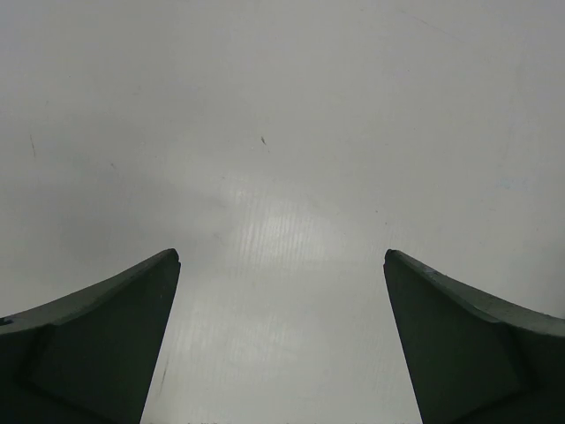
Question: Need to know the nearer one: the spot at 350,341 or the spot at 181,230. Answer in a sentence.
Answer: Pretty sure it's the spot at 181,230.

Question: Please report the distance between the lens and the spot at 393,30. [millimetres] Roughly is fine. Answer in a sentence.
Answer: The spot at 393,30 sits about 352 mm away.

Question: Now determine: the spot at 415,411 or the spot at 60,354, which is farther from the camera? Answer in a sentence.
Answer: That would be the spot at 415,411.

